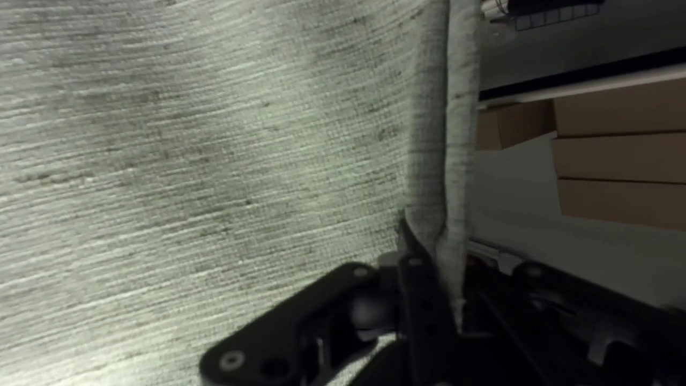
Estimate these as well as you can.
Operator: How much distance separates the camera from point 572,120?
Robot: roughly 108.0 cm
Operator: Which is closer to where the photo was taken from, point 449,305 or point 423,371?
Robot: point 423,371
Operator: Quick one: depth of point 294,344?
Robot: roughly 9.2 cm
